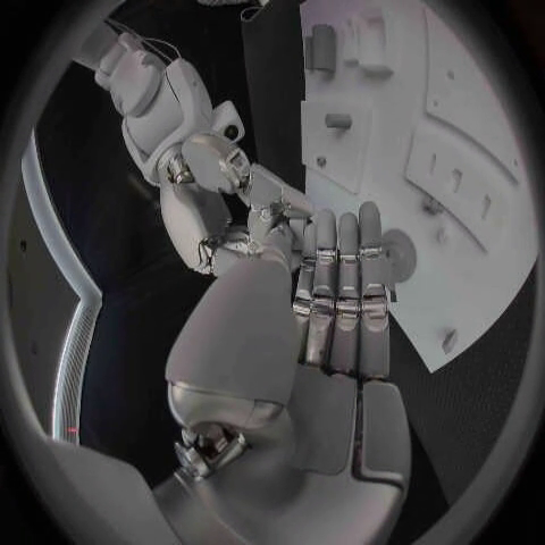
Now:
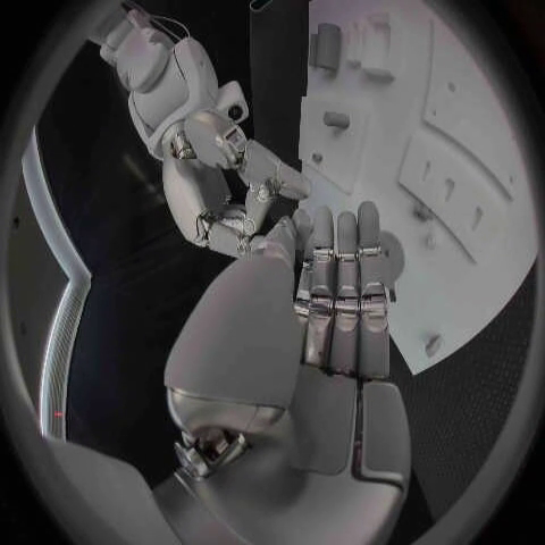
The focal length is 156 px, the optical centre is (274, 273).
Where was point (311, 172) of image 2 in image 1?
[316, 176]
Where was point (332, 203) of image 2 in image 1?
[336, 205]
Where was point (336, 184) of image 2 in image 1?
[342, 186]
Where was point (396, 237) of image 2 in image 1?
[407, 234]
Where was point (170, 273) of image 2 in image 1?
[180, 287]
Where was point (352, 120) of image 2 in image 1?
[354, 120]
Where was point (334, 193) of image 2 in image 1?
[340, 195]
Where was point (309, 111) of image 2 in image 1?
[309, 115]
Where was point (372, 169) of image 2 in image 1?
[378, 167]
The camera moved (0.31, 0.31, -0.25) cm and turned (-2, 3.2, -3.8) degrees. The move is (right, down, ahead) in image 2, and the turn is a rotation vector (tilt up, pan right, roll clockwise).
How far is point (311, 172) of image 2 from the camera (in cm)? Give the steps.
Same point in image 1: (316, 176)
Lens distortion: too large to triangulate
Estimated depth ≈ 29.2 cm
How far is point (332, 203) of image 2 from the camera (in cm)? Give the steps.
Same point in image 1: (336, 205)
Lens distortion: too large to triangulate
Estimated depth ≈ 26.6 cm
